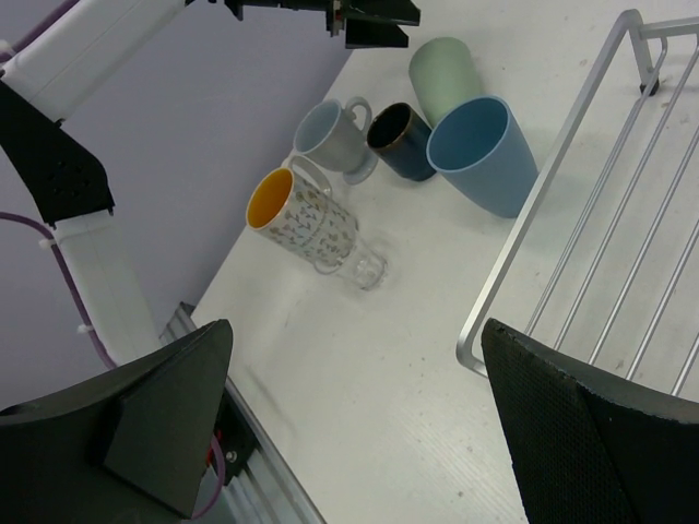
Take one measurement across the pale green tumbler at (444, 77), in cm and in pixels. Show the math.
True size ~ 7.2 cm
Edge pixels: (415, 91), (473, 65)
Apparent size = sqrt((473 - 415)**2 + (91 - 65)**2) = 64 px
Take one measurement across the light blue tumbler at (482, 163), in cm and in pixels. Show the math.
True size ~ 6.9 cm
Edge pixels: (459, 189), (517, 126)
Apparent size = sqrt((517 - 459)**2 + (189 - 126)**2) = 86 px
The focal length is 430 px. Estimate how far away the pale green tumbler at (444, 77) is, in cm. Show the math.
Depth = focal length * true size / apparent size = 430 * 7.2 / 64 = 48.4 cm
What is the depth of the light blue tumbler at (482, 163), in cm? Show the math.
Depth = focal length * true size / apparent size = 430 * 6.9 / 86 = 34.5 cm
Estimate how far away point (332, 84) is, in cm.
79.2
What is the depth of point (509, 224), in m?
0.424
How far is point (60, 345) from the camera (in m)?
0.717
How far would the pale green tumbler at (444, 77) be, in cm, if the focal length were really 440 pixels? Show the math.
Depth = focal length * true size / apparent size = 440 * 7.2 / 64 = 49.5 cm
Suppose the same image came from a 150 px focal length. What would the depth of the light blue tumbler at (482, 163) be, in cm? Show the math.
Depth = focal length * true size / apparent size = 150 * 6.9 / 86 = 12.0 cm
